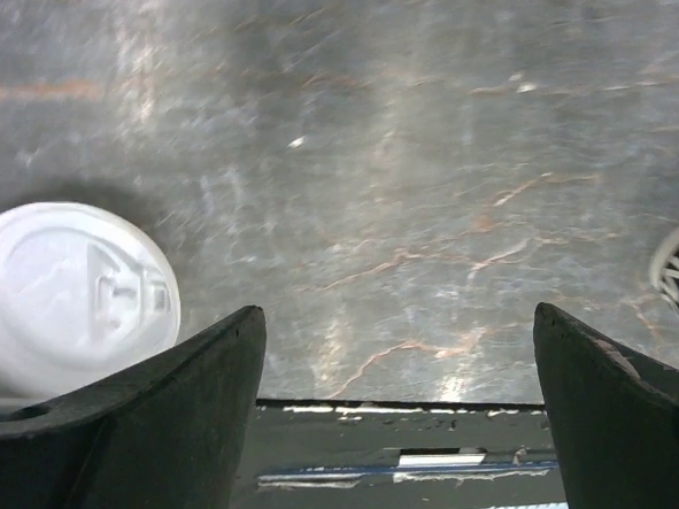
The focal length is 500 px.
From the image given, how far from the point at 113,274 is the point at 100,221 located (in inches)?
1.14

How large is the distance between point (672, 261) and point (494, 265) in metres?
0.111

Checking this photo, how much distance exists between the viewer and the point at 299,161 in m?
0.233

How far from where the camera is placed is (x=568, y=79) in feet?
0.741

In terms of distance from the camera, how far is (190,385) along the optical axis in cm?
10.2

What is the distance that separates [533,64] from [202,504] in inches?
8.50

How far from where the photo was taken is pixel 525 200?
0.848ft

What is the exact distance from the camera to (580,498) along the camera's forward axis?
10.5 cm

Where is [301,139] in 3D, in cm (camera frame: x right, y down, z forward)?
(-1.6, -5.2, 22.7)

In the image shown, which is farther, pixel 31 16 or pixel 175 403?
pixel 31 16

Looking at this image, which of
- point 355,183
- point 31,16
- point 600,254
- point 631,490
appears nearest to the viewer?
point 631,490

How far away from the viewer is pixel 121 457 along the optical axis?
3.13 inches

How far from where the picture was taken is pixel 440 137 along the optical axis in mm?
234

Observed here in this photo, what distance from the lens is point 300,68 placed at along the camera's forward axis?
0.695 ft

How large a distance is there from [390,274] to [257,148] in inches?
3.81

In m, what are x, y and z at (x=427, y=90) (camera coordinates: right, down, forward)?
(0.040, -0.075, 0.222)

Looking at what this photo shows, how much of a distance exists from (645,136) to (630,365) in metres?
0.208

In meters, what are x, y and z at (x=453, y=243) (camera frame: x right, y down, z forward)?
(0.062, -0.006, 0.266)

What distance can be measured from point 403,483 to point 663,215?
10.25 inches

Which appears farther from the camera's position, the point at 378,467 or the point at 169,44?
the point at 378,467

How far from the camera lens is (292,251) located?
25.7 centimetres

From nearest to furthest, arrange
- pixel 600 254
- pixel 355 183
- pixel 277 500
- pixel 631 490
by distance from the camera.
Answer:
pixel 631 490, pixel 355 183, pixel 600 254, pixel 277 500

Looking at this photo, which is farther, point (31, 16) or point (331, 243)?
point (331, 243)
